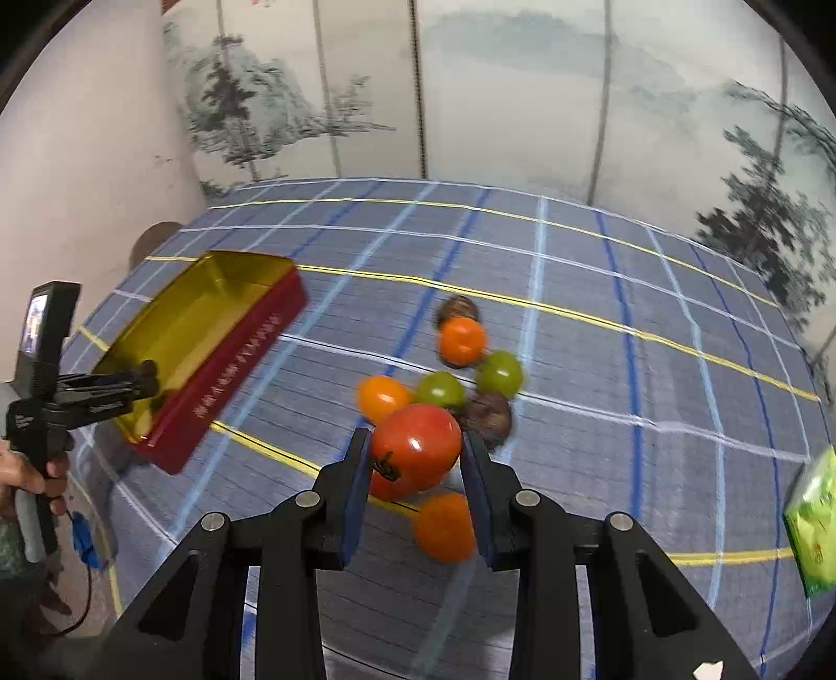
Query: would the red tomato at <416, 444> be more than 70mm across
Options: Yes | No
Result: No
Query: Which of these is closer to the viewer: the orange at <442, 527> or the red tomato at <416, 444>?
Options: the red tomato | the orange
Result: the red tomato
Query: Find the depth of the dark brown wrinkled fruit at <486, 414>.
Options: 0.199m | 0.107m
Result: 0.199m
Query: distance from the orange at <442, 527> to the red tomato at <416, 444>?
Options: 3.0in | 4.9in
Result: 3.0in
